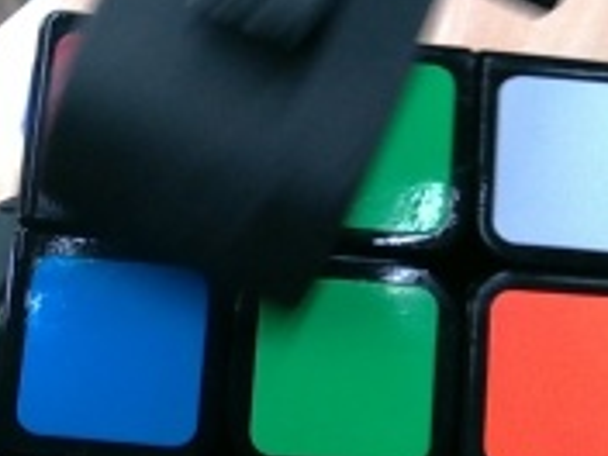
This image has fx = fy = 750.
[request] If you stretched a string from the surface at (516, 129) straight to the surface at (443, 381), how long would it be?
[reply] 1.0 inches
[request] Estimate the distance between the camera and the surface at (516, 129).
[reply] 2.9 inches
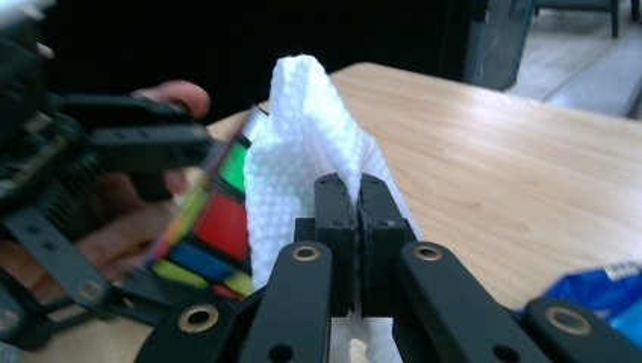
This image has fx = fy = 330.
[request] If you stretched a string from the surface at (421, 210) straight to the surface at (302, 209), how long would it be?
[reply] 8.7 inches
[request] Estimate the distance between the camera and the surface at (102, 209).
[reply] 6.6 inches
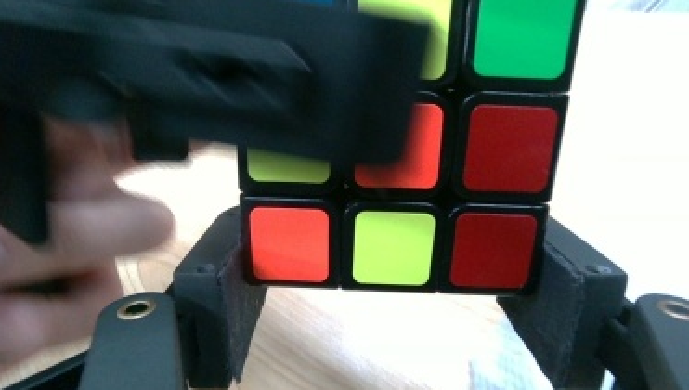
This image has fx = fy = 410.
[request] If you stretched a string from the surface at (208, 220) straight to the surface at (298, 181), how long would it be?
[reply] 8.7 inches
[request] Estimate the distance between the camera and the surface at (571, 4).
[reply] 2.4 inches
